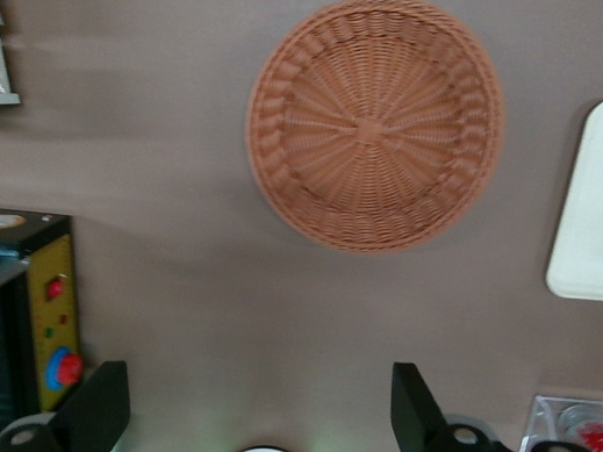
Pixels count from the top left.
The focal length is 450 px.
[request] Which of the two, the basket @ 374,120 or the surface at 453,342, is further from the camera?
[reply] surface at 453,342
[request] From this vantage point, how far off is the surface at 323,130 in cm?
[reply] 57.0
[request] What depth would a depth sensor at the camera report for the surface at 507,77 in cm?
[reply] 54.9
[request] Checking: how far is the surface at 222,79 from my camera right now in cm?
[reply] 56.4
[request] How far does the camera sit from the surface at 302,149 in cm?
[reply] 57.7
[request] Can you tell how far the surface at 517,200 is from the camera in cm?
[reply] 59.3
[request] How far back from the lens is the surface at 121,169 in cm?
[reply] 60.4
